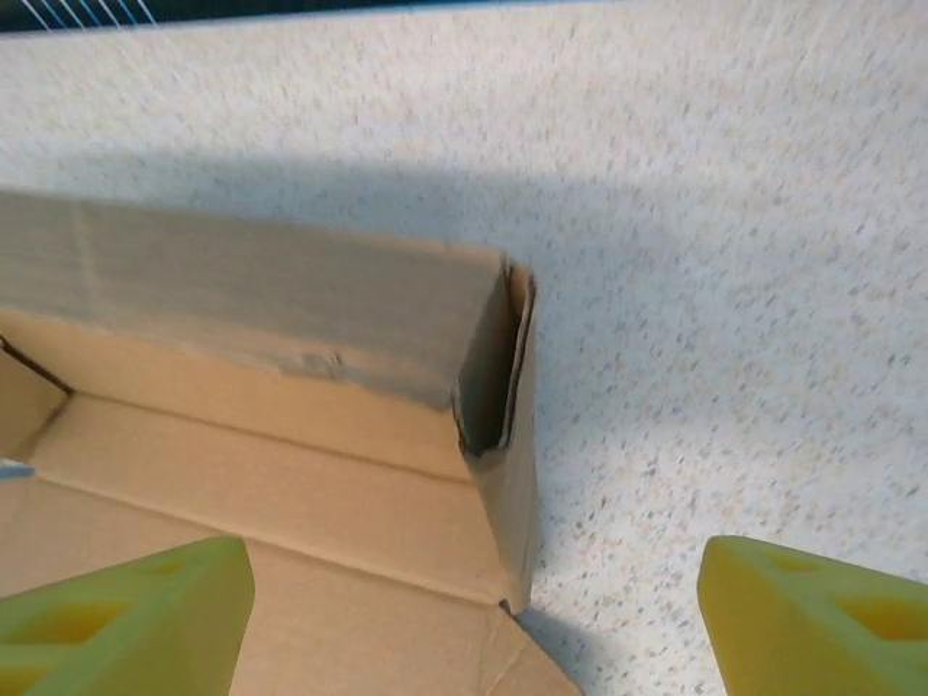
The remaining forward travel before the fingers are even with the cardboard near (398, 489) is 15.7 cm.
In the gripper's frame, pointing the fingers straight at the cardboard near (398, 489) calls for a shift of 3.6 cm to the left and 11.4 cm down.
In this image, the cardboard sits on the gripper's left.
